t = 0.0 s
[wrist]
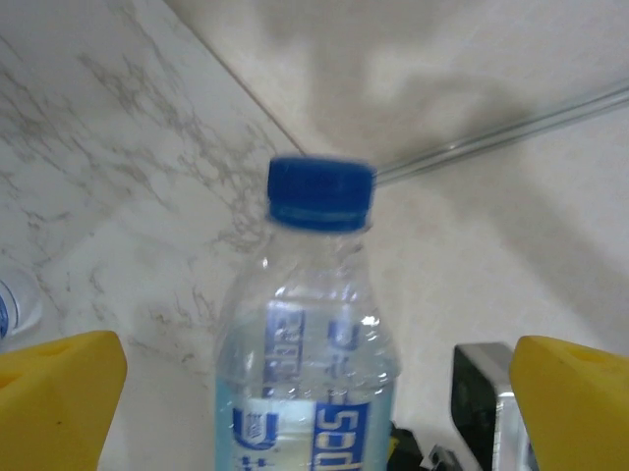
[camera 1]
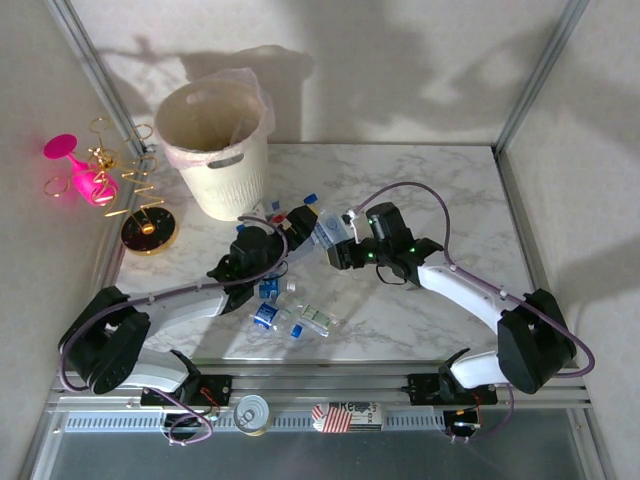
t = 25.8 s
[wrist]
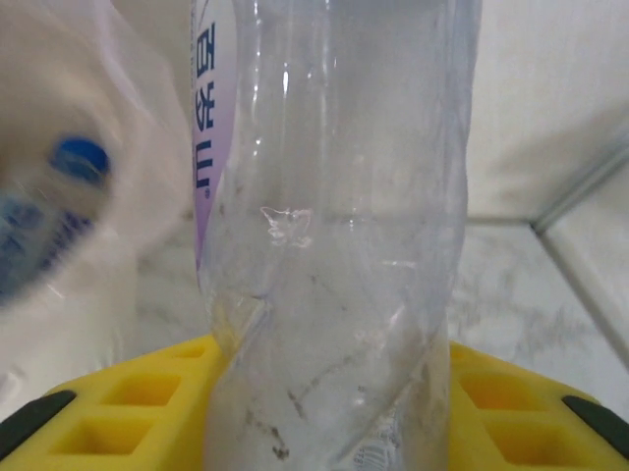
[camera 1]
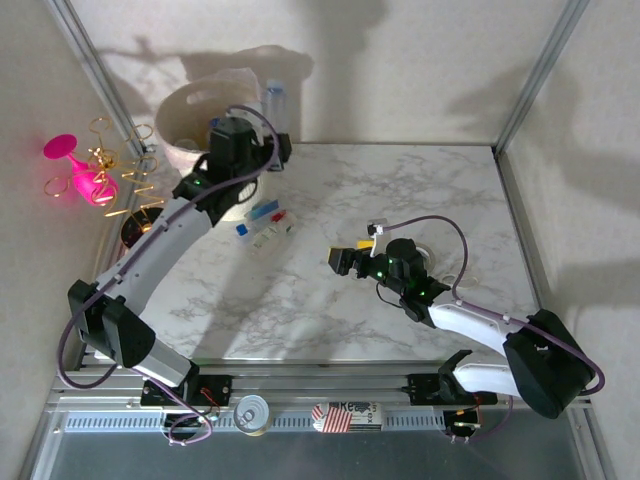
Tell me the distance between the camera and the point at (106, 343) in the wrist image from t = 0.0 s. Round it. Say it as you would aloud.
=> Nine centimetres.
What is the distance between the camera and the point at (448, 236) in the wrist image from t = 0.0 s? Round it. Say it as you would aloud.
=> Seventy-four centimetres.
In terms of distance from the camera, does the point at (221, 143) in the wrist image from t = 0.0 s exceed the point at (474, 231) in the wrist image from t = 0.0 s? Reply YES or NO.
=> NO.
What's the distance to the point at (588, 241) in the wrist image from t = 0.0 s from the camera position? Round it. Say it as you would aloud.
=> Sixty-three centimetres.
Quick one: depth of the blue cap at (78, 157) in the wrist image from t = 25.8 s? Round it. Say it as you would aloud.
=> Twenty-five centimetres.
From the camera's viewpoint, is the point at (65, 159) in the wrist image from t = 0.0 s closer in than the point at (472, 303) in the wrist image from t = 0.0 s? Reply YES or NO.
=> YES.
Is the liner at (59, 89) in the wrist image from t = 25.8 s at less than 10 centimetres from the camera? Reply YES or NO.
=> NO.
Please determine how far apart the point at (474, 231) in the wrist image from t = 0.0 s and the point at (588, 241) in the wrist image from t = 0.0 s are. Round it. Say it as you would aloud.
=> Eighteen centimetres.
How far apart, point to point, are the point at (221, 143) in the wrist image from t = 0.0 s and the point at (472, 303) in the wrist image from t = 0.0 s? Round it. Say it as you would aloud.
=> Fifty centimetres.
